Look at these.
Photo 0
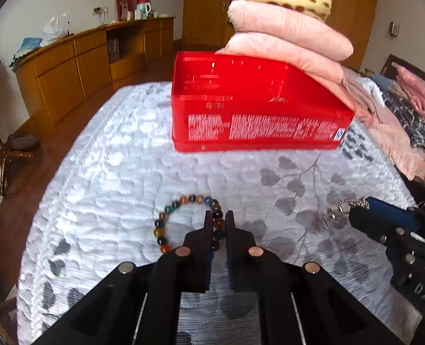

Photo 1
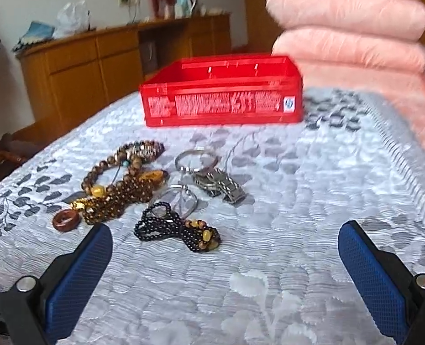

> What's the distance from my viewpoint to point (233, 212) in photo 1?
~24.2 centimetres.
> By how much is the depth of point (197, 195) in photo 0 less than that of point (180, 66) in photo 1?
41.2 centimetres.
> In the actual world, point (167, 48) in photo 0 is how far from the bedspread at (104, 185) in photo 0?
~273.4 centimetres.
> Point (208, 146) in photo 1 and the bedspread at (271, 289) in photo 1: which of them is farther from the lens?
Point (208, 146) in photo 1.
